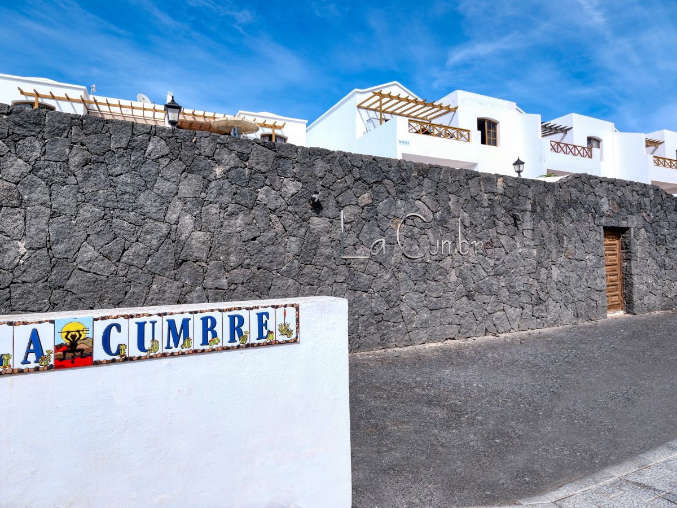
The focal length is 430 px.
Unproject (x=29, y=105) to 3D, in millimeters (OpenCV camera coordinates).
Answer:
(-8286, -3980, 11290)

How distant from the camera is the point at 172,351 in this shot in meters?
2.26

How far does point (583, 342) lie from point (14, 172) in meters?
8.63

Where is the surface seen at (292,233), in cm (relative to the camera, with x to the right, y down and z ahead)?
(-66, -29, 611)

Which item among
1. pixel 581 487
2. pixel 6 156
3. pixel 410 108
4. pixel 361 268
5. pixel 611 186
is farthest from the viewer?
pixel 410 108

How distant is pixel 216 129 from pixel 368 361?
757 centimetres

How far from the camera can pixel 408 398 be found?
15.6 ft

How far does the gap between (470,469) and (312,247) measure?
3.69 meters

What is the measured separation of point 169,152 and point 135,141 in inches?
15.8

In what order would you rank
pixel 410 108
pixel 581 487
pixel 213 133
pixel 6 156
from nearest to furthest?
1. pixel 581 487
2. pixel 6 156
3. pixel 213 133
4. pixel 410 108

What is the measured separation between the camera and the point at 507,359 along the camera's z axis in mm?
6442

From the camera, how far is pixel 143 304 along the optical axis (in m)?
5.14

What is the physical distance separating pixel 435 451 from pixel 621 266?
9060 millimetres

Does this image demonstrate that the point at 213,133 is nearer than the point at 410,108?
Yes

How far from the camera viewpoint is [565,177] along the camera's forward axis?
9.41 metres

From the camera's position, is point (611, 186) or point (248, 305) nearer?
point (248, 305)

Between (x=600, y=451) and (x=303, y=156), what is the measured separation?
486 cm

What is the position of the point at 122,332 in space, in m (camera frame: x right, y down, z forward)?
(-1.11, 0.40, 2.16)

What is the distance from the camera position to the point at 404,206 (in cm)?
705

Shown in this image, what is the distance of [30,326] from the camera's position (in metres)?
2.01

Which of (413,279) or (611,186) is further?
(611,186)

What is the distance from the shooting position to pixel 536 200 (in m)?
8.69

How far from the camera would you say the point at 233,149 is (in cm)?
577
